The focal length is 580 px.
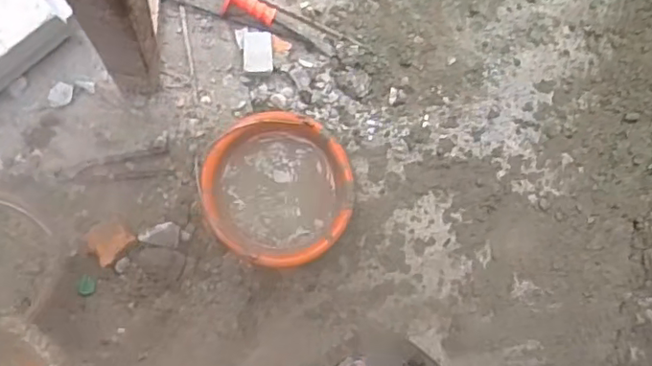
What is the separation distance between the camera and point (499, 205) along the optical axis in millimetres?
1191

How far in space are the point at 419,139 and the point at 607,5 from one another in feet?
1.688

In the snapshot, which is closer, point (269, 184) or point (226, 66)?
point (269, 184)

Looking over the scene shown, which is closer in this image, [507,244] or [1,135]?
[1,135]

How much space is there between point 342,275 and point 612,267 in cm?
57.2

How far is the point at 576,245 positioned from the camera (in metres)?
1.217

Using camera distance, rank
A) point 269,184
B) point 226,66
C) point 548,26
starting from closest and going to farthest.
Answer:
point 269,184 < point 226,66 < point 548,26

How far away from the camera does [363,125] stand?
115.2 centimetres

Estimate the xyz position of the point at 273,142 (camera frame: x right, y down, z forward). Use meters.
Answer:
(-0.092, -0.072, 1.010)

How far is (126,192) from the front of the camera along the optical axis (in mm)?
1082

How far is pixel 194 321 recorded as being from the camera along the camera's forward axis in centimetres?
109.6

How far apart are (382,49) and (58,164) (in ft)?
2.194

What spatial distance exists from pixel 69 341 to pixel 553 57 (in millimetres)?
1122

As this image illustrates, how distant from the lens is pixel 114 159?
107.9 centimetres

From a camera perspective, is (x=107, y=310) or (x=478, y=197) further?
(x=478, y=197)

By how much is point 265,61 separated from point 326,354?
1.918ft

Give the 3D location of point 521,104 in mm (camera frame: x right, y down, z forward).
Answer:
(409, -164, 1207)

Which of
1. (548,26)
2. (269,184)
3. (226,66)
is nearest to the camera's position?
(269,184)

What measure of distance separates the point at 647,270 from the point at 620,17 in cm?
54.1

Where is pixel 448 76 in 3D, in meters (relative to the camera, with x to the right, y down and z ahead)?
(0.252, -0.220, 1.185)

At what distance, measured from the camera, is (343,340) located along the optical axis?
3.735ft

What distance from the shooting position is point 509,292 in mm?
1198

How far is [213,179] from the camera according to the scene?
937 millimetres
